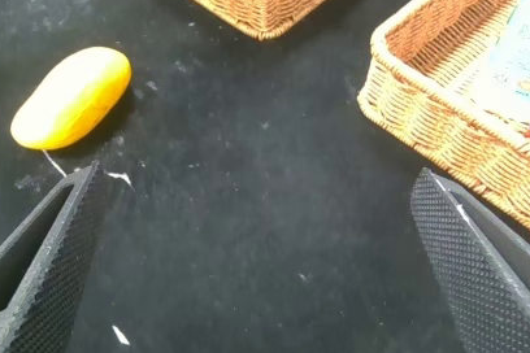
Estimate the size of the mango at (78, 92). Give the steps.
Real size ≈ 11.9 cm
Edge pixels: (24, 147), (119, 52)
Size in pixels = √((119 − 24)² + (147 − 52)²) = 134 px
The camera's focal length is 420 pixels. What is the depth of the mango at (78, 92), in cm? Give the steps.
Distance = focal length × real size ÷ size in pixels = 420 × 11.9 ÷ 134 = 37.3 cm
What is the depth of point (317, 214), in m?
0.328
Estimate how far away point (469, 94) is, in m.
0.357
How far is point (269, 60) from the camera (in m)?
0.410
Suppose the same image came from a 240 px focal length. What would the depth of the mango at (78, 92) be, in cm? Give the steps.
Distance = focal length × real size ÷ size in pixels = 240 × 11.9 ÷ 134 = 21.3 cm
